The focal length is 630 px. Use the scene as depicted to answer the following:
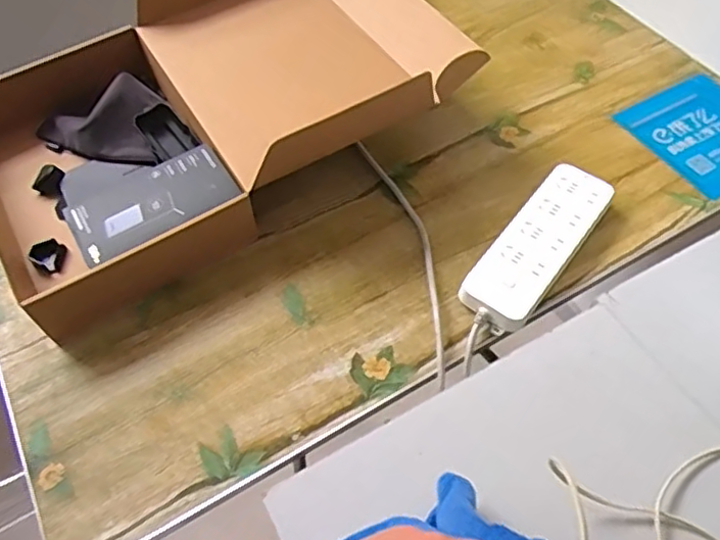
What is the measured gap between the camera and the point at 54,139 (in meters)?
0.814

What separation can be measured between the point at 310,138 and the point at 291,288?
0.571ft

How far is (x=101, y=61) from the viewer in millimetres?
815

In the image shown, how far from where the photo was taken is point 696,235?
2.479ft

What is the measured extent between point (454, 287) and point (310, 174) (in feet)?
0.734

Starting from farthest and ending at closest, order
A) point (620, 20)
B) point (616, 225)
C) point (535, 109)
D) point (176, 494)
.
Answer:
point (620, 20)
point (535, 109)
point (616, 225)
point (176, 494)

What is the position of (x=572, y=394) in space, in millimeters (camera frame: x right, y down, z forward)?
(203, 119, 630)

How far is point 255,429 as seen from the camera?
62.9 cm

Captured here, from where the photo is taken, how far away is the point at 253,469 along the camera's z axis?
1.992 feet

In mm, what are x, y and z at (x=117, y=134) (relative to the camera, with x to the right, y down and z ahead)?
(-306, -172, 778)

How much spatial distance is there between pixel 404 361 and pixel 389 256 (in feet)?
0.426

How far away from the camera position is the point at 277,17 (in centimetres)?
86.4

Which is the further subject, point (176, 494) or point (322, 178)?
point (322, 178)

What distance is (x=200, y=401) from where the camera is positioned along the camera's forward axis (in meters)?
0.648

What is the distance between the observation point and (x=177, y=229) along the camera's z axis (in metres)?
0.666

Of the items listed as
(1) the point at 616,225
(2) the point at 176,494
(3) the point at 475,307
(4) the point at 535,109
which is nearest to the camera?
(2) the point at 176,494

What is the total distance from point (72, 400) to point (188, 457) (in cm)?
14.2

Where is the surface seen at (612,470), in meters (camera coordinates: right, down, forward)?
(0.223, 0.177, 0.589)

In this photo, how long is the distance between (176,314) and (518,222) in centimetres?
39.6

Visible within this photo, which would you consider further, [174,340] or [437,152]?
[437,152]

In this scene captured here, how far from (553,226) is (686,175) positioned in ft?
0.715

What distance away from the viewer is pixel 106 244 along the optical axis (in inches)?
25.89

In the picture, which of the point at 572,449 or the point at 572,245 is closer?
the point at 572,449
